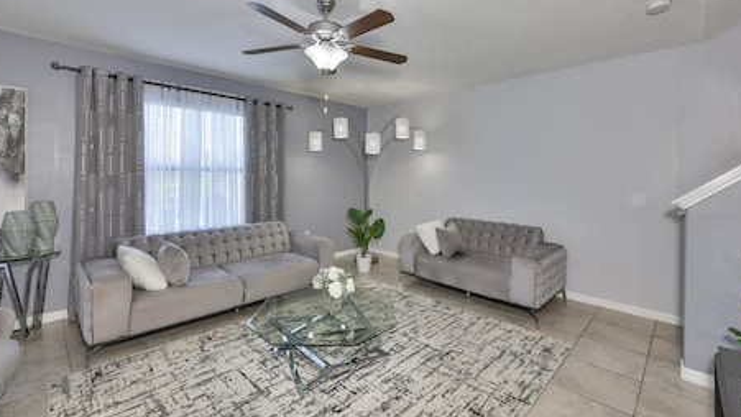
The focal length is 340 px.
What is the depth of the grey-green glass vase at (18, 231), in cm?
278.7
